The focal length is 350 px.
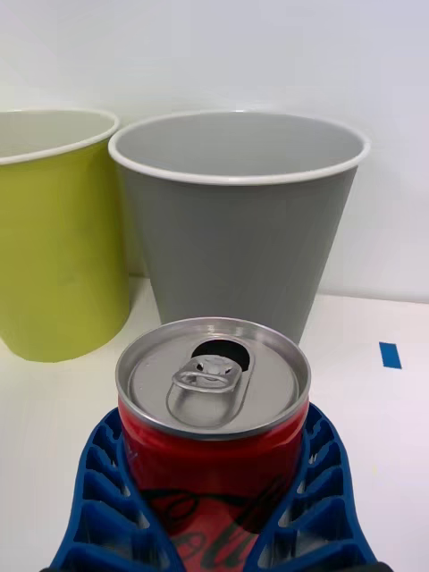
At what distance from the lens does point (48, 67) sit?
36.9 centimetres

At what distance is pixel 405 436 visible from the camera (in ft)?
1.047

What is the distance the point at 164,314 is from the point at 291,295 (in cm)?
12.3

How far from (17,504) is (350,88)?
0.470 m

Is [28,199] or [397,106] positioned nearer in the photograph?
[28,199]

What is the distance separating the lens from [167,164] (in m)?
0.361

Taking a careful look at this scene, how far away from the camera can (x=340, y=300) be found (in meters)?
0.477

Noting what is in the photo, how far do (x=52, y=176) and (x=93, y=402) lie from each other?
220mm

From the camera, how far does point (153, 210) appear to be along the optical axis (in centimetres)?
24.9

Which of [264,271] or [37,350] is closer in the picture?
[264,271]

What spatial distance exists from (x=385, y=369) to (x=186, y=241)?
0.898 ft

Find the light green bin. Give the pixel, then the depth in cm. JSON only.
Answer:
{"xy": [54, 232], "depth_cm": 30.0}

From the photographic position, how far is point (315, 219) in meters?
0.246

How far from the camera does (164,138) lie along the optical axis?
1.147 ft

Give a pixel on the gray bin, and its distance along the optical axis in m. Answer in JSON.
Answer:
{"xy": [237, 232], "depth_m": 0.240}

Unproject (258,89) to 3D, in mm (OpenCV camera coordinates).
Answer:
(48, -199, 349)

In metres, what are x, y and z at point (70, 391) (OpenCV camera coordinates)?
(-0.148, 0.108, 0.367)

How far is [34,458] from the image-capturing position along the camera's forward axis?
12.13 inches

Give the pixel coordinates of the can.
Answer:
[215, 420]

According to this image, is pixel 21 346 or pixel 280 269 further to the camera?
pixel 21 346
